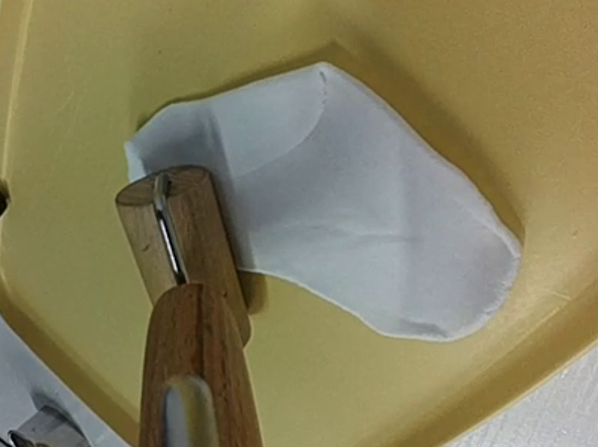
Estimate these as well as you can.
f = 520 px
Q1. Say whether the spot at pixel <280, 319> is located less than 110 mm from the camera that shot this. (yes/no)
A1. No.

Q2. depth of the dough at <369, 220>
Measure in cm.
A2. Approximately 13.9 cm.

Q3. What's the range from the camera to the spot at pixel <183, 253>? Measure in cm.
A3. Approximately 13.6 cm.

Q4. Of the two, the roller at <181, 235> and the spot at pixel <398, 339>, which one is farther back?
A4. The spot at pixel <398, 339>.

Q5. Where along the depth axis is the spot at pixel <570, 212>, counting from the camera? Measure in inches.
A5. Approximately 4.6 in.

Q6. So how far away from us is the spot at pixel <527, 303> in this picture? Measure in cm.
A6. Approximately 13.1 cm.

